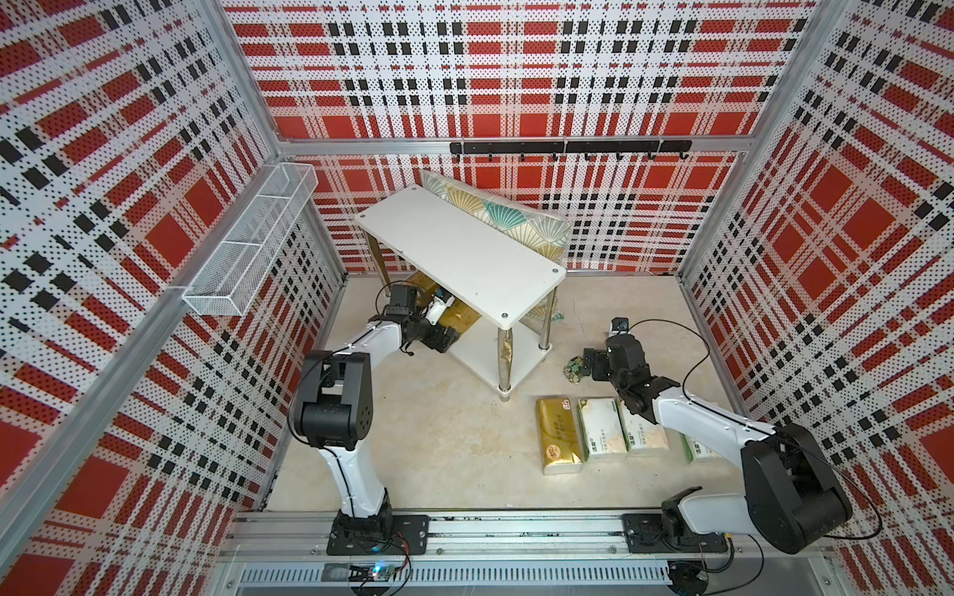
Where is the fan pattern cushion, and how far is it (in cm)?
(549, 237), 81.2 cm
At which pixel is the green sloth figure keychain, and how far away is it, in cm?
(573, 370), 98.8 cm
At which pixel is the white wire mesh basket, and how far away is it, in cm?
(222, 288), 69.0 cm
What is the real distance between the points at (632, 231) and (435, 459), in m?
0.896
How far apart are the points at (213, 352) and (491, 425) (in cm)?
61.7
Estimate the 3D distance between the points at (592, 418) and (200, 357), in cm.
82.7
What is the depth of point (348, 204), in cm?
107.7
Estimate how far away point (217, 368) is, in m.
0.736
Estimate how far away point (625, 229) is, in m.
1.172
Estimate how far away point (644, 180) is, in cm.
102.0
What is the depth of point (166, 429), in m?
0.619
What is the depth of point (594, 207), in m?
1.103
